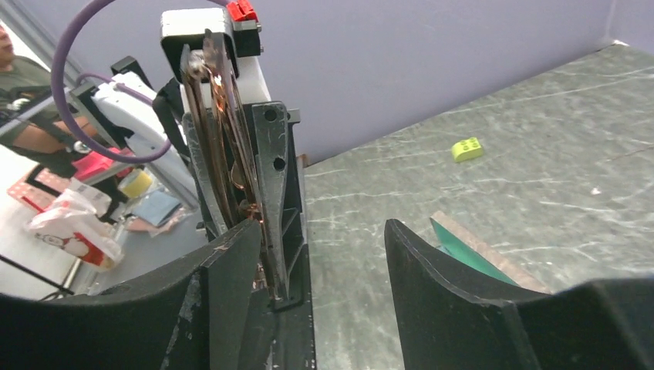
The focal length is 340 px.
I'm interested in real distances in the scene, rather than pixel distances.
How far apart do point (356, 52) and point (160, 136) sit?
42.4 cm

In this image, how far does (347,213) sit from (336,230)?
1.51 inches

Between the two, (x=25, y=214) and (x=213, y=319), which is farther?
(x=25, y=214)

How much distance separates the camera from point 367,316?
0.457 m

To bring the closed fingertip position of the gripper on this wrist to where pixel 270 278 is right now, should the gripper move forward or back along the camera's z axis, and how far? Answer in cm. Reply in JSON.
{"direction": "forward", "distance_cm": 2.4}

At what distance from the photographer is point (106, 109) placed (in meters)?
0.421

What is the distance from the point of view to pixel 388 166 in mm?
668

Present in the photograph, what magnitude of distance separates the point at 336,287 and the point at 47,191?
162.1 cm

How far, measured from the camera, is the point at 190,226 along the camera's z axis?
78.0cm

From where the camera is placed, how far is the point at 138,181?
1.022m

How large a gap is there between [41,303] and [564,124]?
0.694 m

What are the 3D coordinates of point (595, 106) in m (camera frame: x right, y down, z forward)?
(0.453, -0.132, 0.571)

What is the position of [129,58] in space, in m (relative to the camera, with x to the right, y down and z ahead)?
(-0.281, -0.172, 0.458)

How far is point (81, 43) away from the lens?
59.5 cm

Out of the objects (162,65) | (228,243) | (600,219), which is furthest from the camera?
(162,65)

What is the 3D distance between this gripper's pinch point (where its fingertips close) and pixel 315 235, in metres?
0.467

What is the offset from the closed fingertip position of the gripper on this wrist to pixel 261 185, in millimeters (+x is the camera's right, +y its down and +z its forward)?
(-37, -18, 52)

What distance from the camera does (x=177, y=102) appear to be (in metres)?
0.283

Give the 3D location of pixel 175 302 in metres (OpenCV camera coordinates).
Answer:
(-0.033, 0.025, 0.069)

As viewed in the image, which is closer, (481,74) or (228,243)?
(228,243)

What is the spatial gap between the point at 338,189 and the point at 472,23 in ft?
1.396

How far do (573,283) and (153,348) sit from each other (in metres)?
0.461

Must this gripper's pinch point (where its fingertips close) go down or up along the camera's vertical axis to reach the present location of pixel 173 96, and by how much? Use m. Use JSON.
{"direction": "up", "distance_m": 0.092}

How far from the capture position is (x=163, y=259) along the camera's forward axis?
72.5cm

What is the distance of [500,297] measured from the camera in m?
0.063

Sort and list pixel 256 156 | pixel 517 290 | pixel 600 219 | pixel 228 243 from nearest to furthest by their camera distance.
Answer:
pixel 517 290 → pixel 228 243 → pixel 256 156 → pixel 600 219

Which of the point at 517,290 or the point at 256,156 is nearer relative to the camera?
the point at 517,290
